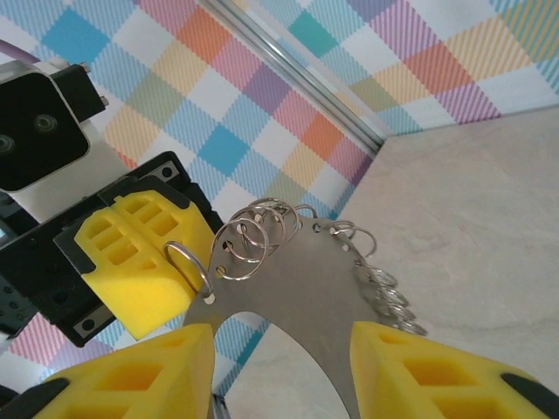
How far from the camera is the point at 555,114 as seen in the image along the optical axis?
470 millimetres

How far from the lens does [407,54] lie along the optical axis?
565mm

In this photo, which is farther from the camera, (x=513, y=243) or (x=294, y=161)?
(x=294, y=161)

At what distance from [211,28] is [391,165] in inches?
19.16

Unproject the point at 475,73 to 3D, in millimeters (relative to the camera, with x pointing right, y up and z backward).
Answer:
(305, 209, -518)

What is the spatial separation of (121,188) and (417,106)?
642 millimetres

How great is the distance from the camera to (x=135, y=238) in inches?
5.24

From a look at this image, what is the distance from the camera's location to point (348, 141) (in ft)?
2.850

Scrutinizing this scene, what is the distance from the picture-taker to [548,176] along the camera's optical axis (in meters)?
0.426

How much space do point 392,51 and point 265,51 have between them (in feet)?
0.970

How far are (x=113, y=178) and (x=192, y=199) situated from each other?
4.4 cm

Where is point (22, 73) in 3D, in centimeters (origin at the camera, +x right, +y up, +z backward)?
(-10.0, 5.4, -13.4)

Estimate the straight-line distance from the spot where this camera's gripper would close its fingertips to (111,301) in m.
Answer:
0.068

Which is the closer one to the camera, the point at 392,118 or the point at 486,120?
the point at 486,120

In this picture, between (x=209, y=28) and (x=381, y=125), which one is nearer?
(x=209, y=28)

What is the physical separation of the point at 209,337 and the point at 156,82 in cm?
72.3

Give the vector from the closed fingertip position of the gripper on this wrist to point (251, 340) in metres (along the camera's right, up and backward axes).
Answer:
(-0.058, -0.277, -0.728)

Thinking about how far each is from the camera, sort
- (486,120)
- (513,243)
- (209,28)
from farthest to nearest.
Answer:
(209,28) → (486,120) → (513,243)

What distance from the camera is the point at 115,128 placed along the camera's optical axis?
686 millimetres

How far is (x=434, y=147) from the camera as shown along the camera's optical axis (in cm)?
65.0

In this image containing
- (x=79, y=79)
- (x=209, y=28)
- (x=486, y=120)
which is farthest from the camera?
(x=209, y=28)

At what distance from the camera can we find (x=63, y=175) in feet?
0.541

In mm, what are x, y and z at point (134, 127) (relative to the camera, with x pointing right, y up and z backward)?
(-288, 171, -697)

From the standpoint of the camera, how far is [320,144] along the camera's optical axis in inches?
33.18

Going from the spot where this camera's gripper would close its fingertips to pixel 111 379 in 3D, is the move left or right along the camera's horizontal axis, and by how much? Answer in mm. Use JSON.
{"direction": "left", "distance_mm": 34}

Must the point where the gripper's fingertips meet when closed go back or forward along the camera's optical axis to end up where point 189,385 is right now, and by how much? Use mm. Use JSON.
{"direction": "back", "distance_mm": 21}

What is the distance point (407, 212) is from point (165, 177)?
0.505 m
